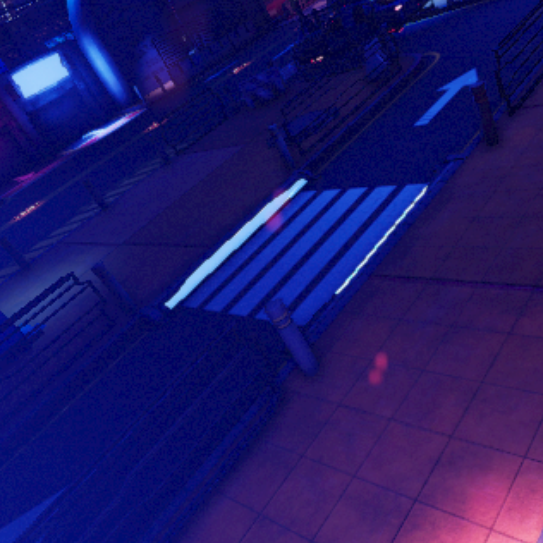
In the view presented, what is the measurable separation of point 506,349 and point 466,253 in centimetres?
199

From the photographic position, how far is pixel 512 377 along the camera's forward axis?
5076mm

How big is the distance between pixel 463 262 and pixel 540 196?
62.4 inches

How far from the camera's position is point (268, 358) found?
6245 millimetres

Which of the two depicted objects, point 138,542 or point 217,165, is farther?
point 217,165

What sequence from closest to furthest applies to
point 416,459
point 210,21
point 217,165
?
1. point 416,459
2. point 217,165
3. point 210,21

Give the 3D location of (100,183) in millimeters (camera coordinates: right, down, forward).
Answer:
(-6446, -3353, 22524)

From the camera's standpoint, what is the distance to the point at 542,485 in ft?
13.4

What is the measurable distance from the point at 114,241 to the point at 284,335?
31.2 feet

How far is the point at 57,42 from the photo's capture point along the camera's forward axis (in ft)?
121

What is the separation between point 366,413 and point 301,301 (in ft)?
9.94

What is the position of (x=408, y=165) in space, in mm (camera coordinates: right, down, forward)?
(2740, -2054, 10682)

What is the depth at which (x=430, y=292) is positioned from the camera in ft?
22.2

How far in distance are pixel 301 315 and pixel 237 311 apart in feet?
4.57

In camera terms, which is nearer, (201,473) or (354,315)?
(201,473)

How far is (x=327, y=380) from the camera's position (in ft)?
20.9

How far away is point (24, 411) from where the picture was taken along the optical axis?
30.6 ft

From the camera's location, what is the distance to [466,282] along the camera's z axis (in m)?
6.59

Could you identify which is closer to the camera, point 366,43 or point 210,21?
point 366,43

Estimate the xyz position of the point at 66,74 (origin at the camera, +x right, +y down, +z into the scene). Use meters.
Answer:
(-12.31, -11.98, 36.38)

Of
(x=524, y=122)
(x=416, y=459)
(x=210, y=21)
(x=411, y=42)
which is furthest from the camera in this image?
(x=210, y=21)

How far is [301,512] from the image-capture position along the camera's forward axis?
16.5ft

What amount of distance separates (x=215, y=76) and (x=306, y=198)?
2327cm
